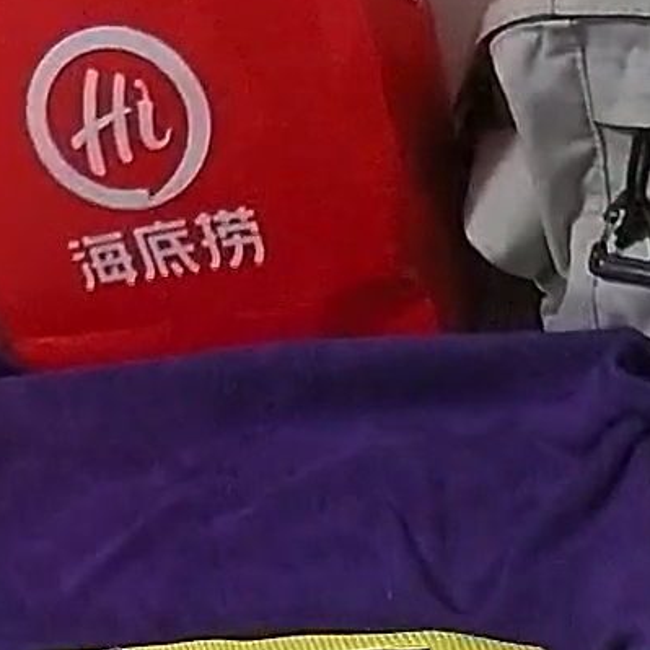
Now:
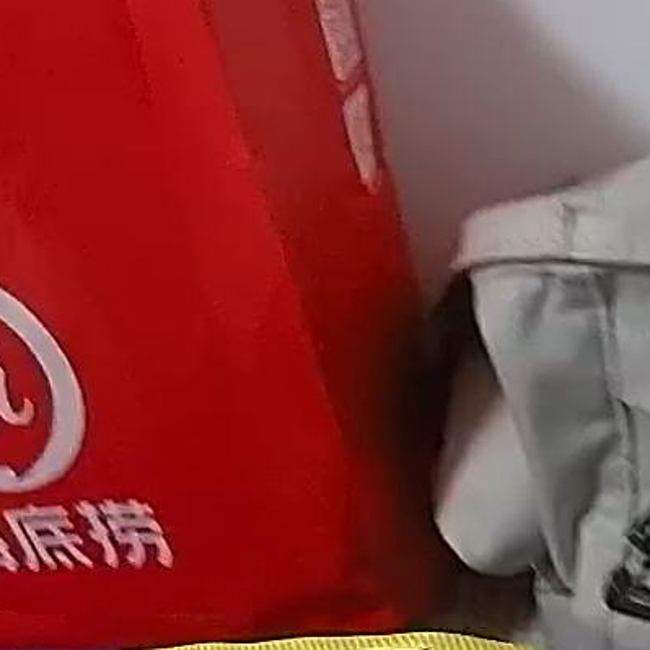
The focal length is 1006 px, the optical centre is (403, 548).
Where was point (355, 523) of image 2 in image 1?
[405, 229]
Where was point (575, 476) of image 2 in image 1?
[565, 181]
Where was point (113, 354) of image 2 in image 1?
[237, 91]
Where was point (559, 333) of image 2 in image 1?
[549, 71]
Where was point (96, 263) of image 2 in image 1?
[233, 22]
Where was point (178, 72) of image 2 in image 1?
out of view
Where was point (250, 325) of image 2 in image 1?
[338, 65]
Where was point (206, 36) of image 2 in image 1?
out of view
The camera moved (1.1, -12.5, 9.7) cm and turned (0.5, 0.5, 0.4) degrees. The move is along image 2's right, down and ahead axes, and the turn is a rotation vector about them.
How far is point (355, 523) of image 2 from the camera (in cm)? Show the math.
In image 1: (405, 229)
Lens distortion: too large to triangulate
Depth ≈ 30.9 cm
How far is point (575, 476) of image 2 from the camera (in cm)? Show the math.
In image 1: (565, 181)
Lens distortion: too large to triangulate
Depth ≈ 29.2 cm
